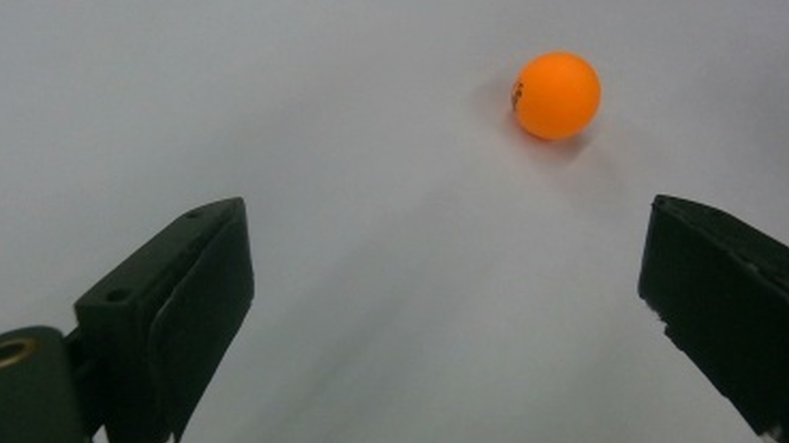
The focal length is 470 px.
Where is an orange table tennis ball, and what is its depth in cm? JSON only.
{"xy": [554, 97], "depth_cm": 20.4}
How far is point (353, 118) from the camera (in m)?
0.220
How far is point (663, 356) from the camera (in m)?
0.176
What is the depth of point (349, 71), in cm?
23.8
